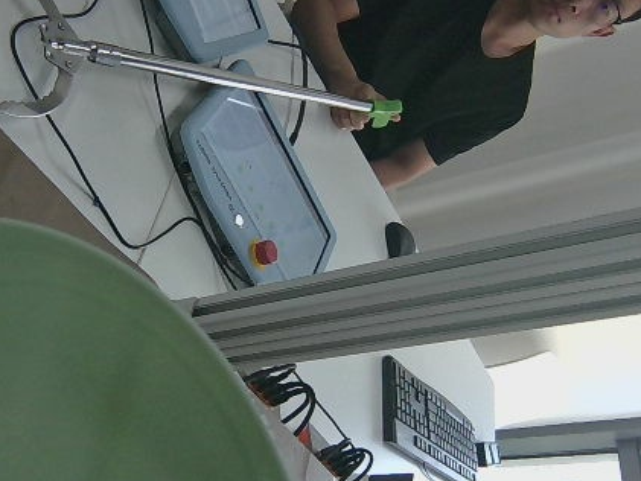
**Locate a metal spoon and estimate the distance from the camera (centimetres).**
The camera can't see the metal spoon from here.

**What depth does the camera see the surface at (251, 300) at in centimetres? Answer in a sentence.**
I'd estimate 51.0 centimetres.

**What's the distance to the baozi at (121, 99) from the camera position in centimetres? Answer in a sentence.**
I don't see a baozi.

